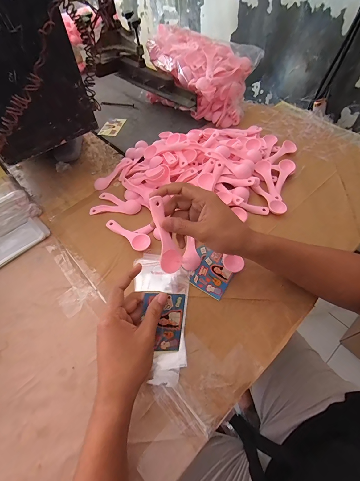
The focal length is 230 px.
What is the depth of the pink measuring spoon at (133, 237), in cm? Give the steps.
Edges: (105, 224), (153, 229)
Physical size parallel to the image plane ≈ 9.4 cm
Apparent size = √((153 - 105)² + (229 - 224)²) = 48 px
Distance from the camera = focal length × physical size / apparent size = 230 × 9.4 / 48 = 45.0 cm
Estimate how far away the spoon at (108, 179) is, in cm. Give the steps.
Edges: (95, 189), (131, 159)
Physical size parallel to the image plane ≈ 11.6 cm
Apparent size = √((131 - 95)² + (189 - 159)²) = 47 px
Distance from the camera = focal length × physical size / apparent size = 230 × 11.6 / 47 = 56.8 cm
